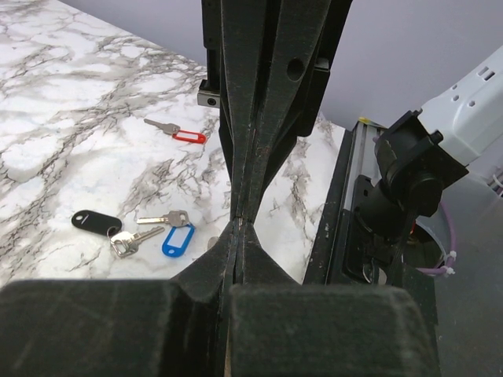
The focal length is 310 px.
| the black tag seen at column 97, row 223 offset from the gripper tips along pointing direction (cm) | 8.7 |
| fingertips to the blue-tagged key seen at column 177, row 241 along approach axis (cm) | 8.1 |
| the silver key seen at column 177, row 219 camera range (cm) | 33.2 |
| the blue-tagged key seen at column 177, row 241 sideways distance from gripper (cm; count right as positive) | -7.1 |
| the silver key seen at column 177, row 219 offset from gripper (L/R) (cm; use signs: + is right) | -7.6 |
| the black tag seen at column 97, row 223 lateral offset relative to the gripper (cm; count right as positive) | -14.6 |
